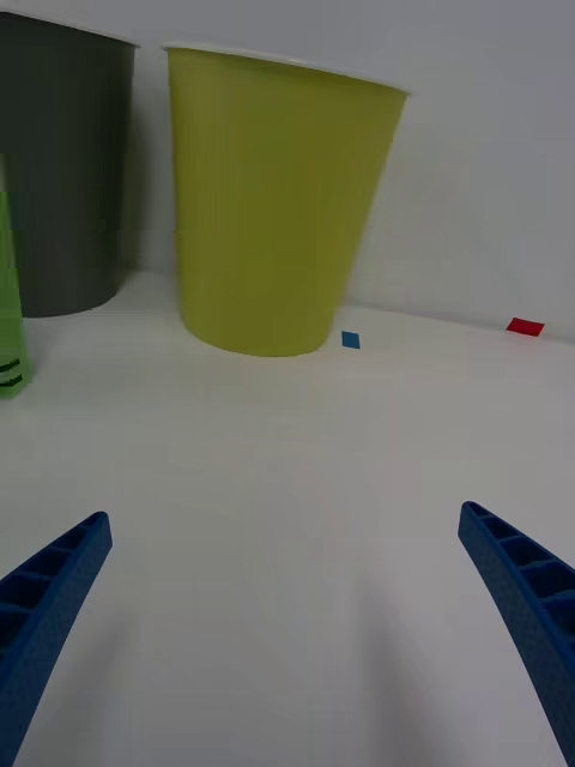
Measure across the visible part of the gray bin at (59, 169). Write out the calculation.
Real size ≈ 22.4 cm
Edges: (67, 26), (67, 314)
Apparent size = 314 − 26 = 288 px
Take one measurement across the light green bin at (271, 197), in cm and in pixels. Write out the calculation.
Real size ≈ 22.6 cm
Edges: (234, 351), (288, 65)
Apparent size = √((288 − 234)² + (351 − 65)²) = 291 px
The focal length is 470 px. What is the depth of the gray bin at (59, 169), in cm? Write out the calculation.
Distance = focal length × real size ÷ apparent size = 470 × 22.4 ÷ 288 = 36.6 cm
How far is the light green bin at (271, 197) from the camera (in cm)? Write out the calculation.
Distance = focal length × real size ÷ apparent size = 470 × 22.6 ÷ 291 = 36.5 cm
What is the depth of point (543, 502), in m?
0.324
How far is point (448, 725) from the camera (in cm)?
19.1
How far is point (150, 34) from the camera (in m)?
0.446
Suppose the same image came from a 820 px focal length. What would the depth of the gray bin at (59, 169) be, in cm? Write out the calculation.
Distance = focal length × real size ÷ apparent size = 820 × 22.4 ÷ 288 = 63.8 cm
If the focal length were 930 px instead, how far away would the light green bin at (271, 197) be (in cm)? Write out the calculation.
Distance = focal length × real size ÷ apparent size = 930 × 22.6 ÷ 291 = 72.2 cm
